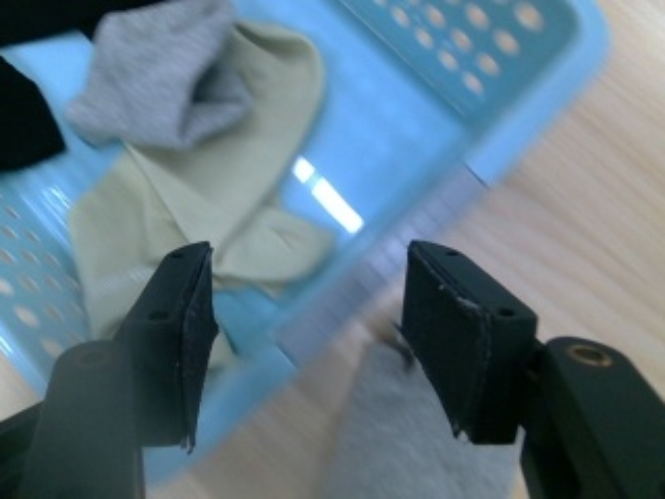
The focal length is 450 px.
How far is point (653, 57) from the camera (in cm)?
21.6
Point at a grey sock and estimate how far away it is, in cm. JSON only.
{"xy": [165, 98], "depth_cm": 18.2}
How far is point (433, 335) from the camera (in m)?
0.089
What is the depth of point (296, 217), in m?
0.213
